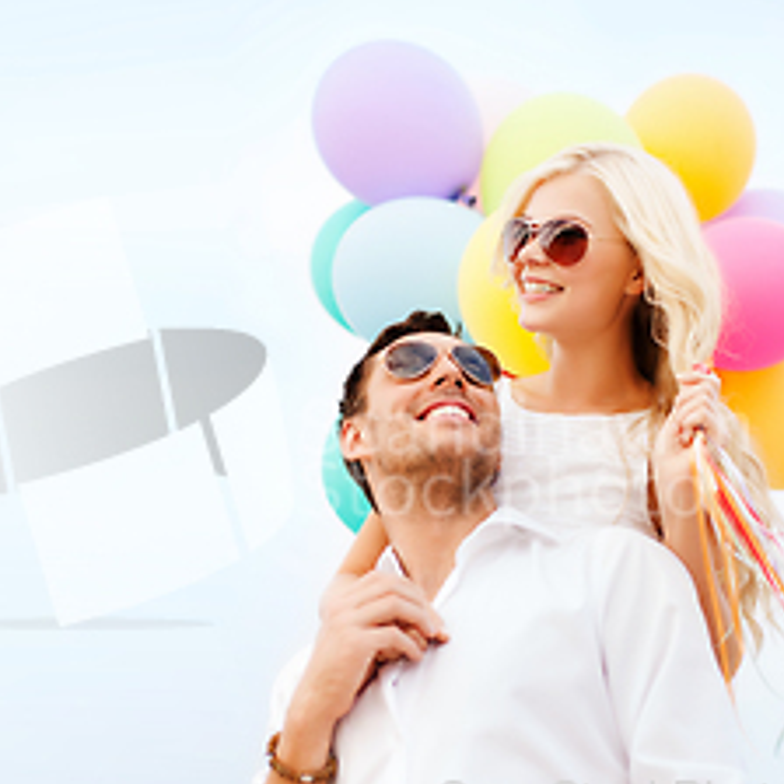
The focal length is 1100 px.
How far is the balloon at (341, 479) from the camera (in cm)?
282.2
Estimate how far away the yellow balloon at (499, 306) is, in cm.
245.9
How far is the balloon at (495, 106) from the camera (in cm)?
320.8
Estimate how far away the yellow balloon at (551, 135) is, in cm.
264.1
